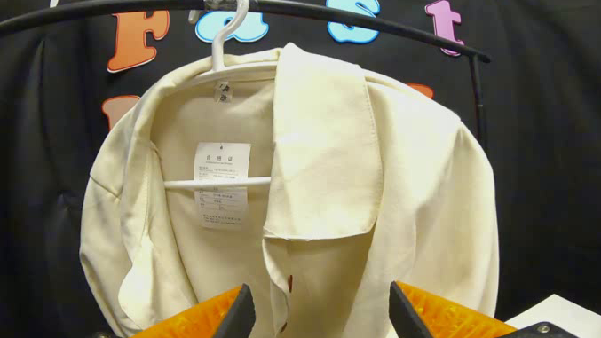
(1) From the camera, how far is pixel (167,145)?
Solution: It's about 10.0 in away.
(2) Tell me how far into the scene pixel (260,8) sits, measured from the camera.
Solution: Depth: 9.2 in.
(3) Estimate depth: pixel (193,274).
Solution: 10.7 in, roughly.
